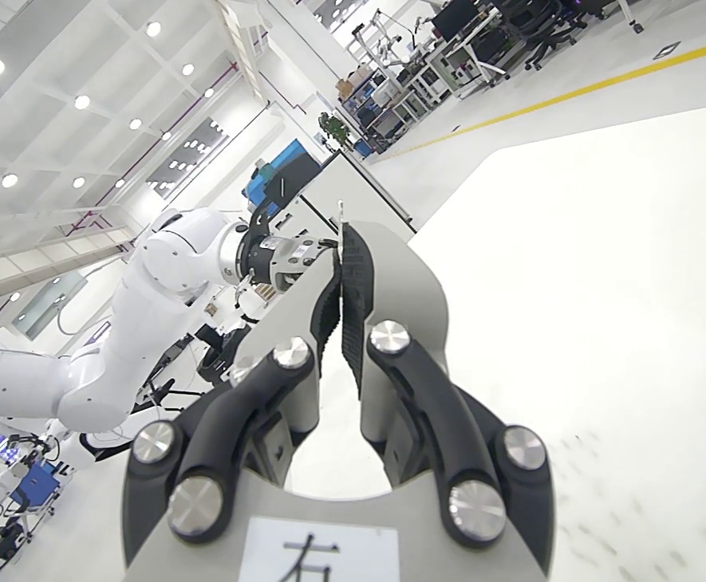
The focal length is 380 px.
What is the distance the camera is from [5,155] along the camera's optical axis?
3.675m

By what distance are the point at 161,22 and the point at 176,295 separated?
17.485 feet

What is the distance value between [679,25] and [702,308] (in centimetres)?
298.3

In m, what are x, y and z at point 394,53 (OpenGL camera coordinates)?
(0.690, 3.714, -5.598)

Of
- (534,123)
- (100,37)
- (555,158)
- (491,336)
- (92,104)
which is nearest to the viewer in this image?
(491,336)

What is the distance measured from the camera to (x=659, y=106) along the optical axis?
173.9 centimetres

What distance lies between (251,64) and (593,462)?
6303mm

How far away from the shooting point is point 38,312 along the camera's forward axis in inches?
215.24

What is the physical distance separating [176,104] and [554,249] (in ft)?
22.124

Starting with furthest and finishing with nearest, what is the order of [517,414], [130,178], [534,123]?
[130,178]
[534,123]
[517,414]

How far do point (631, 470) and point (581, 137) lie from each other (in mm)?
453

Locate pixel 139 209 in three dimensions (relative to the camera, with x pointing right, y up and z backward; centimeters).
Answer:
(-350.7, 135.2, -588.7)

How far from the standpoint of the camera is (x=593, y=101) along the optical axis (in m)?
2.317

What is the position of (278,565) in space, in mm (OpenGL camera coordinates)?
(-11, -43, -61)

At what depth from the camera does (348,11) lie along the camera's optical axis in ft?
18.382

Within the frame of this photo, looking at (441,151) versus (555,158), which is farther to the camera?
(441,151)

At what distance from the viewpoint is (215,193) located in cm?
597.9

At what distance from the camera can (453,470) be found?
0.068 meters

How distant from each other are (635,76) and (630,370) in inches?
105.46

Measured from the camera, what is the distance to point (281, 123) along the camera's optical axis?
19.578ft

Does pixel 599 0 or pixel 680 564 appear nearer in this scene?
pixel 680 564

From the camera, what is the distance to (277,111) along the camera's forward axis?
5.924m

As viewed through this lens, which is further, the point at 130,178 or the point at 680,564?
the point at 130,178
